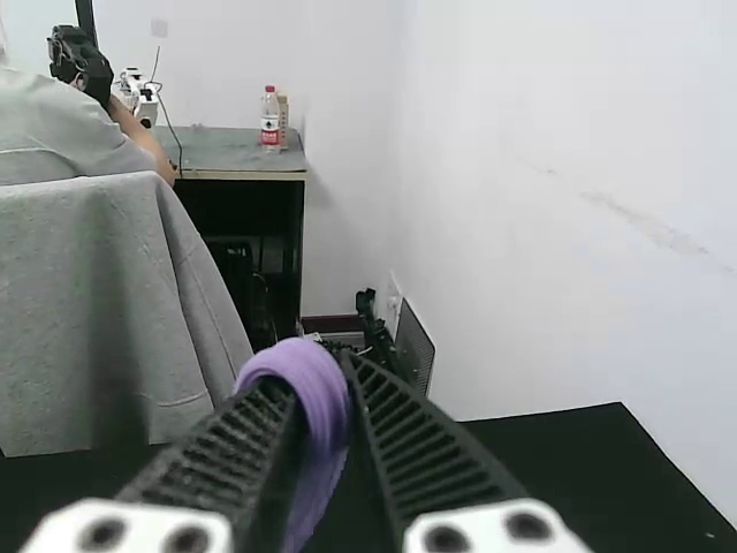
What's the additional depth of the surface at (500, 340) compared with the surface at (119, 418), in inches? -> 8.8
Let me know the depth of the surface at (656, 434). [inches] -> 25.0
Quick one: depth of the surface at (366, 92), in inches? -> 66.9
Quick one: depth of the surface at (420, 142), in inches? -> 56.2
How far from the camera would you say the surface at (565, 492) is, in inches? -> 20.8
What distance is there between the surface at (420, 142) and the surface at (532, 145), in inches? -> 22.1
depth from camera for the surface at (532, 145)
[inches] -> 35.4
